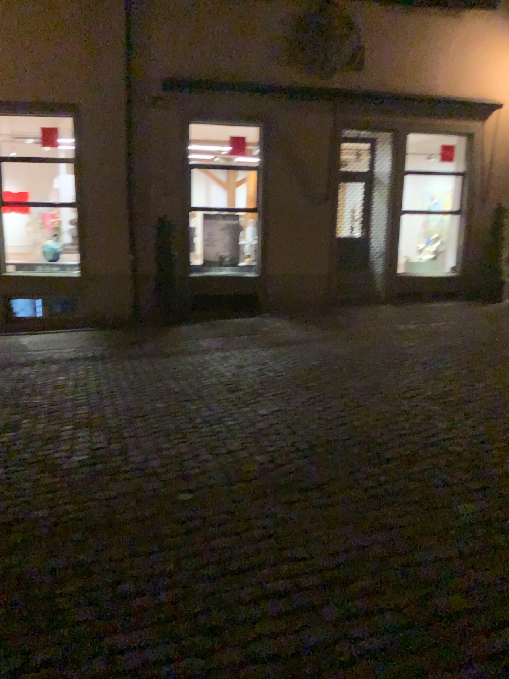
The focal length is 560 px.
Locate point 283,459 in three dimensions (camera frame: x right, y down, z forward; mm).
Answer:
(221, 929, 4121)

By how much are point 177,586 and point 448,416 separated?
3144 millimetres

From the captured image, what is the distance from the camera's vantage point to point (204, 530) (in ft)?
10.2

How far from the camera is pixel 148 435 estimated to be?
4715 millimetres

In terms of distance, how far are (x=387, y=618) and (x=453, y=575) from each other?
0.47 meters

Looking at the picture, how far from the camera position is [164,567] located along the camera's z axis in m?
2.77

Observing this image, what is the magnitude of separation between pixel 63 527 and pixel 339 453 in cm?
200

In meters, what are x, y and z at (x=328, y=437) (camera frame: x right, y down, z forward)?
(0.61, 0.86, 4.56)

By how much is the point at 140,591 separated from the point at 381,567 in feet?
3.74

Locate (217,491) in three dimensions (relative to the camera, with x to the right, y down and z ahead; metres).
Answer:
(-0.23, 1.02, 3.61)

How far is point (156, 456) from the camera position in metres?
4.25

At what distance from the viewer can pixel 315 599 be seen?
247cm

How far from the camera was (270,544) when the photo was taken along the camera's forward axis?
2.93 metres

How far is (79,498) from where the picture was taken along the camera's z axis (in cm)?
359

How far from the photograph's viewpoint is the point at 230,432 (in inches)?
186

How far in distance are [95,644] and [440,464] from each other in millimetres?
2576

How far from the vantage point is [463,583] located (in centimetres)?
254
